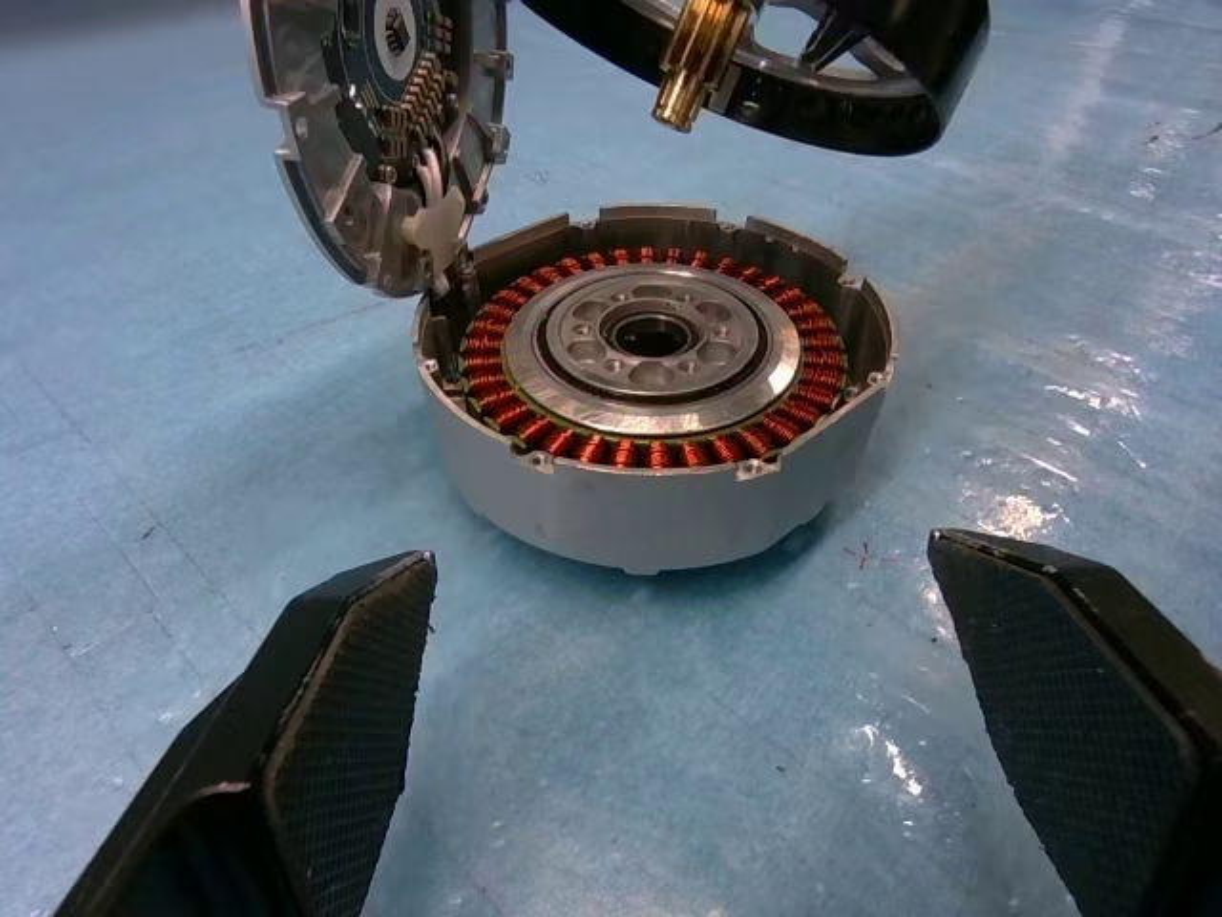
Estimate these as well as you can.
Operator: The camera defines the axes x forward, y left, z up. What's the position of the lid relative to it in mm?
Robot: 119, 36, 60
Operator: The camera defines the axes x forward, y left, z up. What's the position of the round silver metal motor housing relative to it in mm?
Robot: 153, -8, 23
